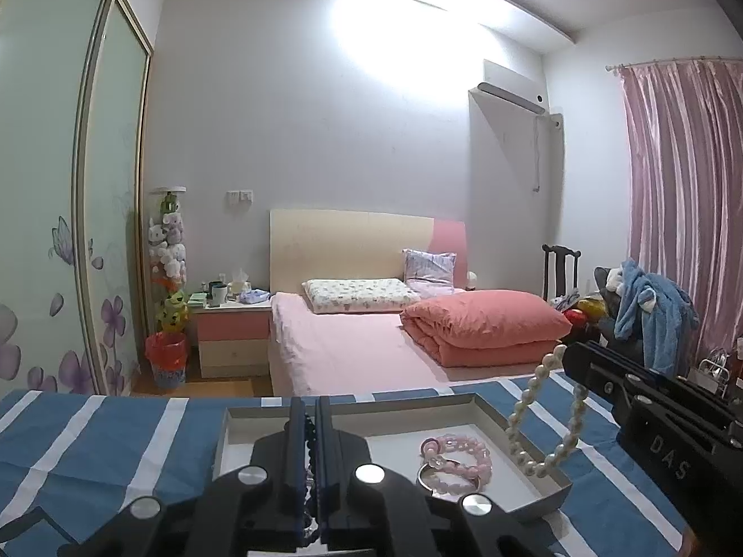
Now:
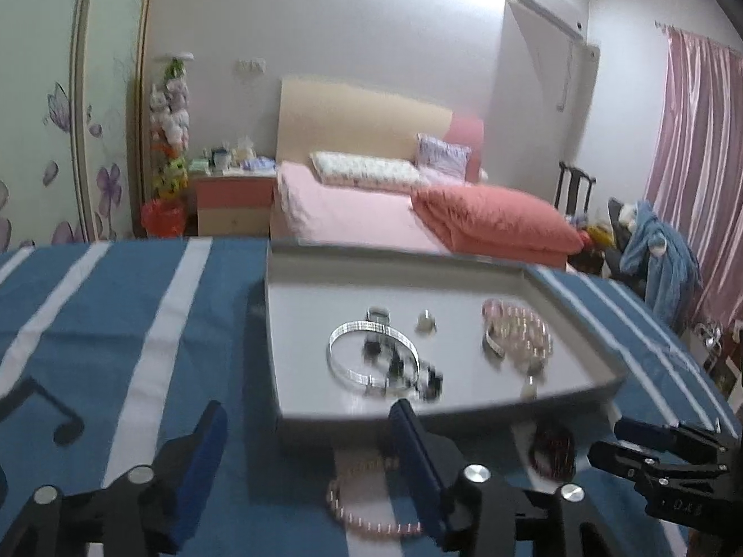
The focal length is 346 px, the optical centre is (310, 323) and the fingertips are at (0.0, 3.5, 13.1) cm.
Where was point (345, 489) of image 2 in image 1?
out of view
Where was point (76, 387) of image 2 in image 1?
[76, 519]
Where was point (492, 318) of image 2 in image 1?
[428, 456]
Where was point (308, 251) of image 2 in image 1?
[264, 412]
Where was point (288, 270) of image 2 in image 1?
[249, 429]
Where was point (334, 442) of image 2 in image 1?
out of view
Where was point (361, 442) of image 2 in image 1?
out of view
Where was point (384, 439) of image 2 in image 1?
out of view
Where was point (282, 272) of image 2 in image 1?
[243, 431]
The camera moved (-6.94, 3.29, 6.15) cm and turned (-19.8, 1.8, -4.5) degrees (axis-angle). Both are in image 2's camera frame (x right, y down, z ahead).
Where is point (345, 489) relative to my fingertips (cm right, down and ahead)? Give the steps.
Same point in image 1: out of view, so can't triangulate
Depth ≈ 17.0 cm
Right of the camera ≈ 1.9 cm
Down from the camera ≈ 9.0 cm
From the fingertips = (right, down, depth) − fingertips = (1.9, 9.0, 17.0) − (0.0, 3.5, 13.1) = (1.9, 5.5, 3.9) cm
Would closing now pinch that exact spot? no
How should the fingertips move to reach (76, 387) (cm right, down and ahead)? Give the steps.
Same point in image 1: (76, 519)
Lens distortion: too large to triangulate
Depth ≈ 19.5 cm
Right of the camera ≈ -16.1 cm
Down from the camera ≈ 4.4 cm
From the fingertips = (right, down, depth) − fingertips = (-16.1, 4.4, 19.5) − (0.0, 3.5, 13.1) = (-16.1, 0.9, 6.4) cm
Would closing now pinch that exact spot? no
